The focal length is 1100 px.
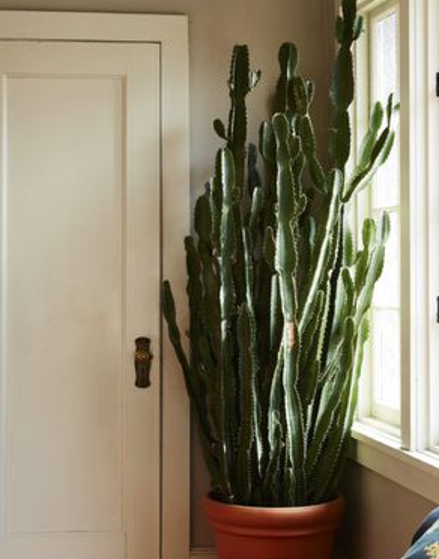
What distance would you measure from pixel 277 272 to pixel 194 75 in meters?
1.08

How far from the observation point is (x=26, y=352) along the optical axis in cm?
430

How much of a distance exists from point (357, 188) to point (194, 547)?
1600 mm

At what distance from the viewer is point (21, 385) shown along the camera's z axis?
429cm

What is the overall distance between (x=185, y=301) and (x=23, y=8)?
4.28 ft

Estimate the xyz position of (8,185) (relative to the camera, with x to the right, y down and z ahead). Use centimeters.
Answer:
(-83, -37, 431)

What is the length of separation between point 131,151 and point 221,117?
398 millimetres

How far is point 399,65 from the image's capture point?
363 cm

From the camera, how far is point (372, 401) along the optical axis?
4157 mm

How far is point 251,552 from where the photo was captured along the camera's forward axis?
382 cm

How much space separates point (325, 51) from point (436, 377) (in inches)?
64.0

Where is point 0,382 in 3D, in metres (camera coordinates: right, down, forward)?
(-0.86, 0.40, 4.27)

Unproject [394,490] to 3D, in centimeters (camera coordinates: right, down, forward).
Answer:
(60, 72, 374)

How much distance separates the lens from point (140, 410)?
435cm

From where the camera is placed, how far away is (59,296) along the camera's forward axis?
4323mm

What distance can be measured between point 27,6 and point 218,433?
182 centimetres

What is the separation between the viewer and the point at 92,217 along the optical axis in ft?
14.3

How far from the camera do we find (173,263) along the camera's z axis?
4.37m
